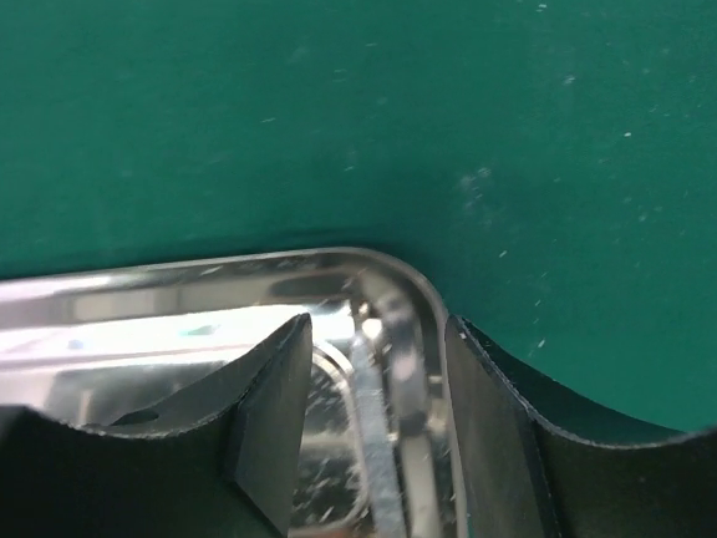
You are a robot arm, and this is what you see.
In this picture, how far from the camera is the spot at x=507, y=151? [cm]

14.7 cm

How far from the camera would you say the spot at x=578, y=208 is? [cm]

15.0 cm

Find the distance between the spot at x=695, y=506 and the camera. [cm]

3.6 cm

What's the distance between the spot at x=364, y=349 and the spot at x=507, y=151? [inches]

3.2 in

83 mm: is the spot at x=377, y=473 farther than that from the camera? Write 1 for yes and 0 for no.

1

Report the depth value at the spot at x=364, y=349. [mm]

174 mm

